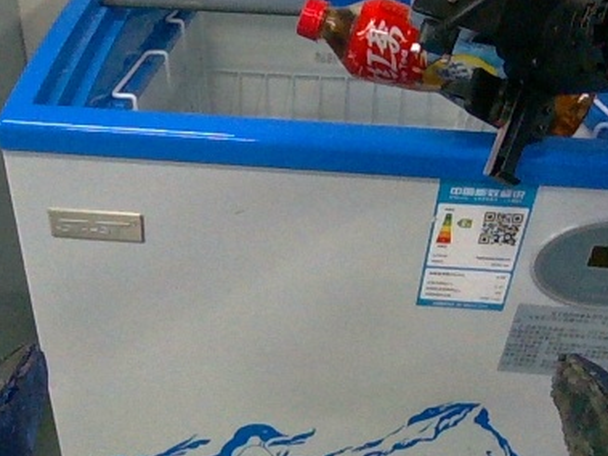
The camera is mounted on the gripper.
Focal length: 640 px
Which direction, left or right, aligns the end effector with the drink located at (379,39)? right
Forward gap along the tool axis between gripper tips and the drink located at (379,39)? 299 mm
